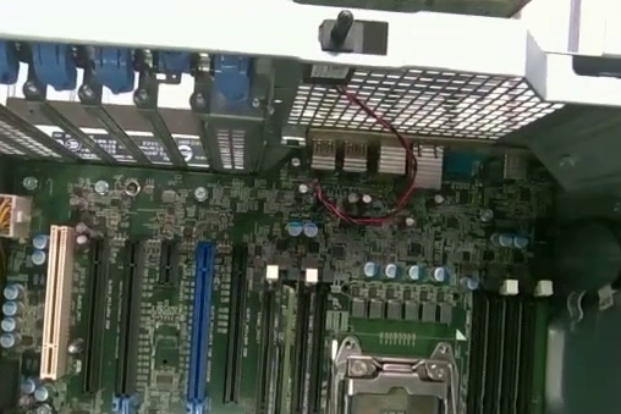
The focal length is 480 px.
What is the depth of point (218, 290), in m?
0.282
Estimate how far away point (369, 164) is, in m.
0.273
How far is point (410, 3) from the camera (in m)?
0.228
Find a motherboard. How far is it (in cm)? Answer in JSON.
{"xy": [225, 305], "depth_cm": 28.1}
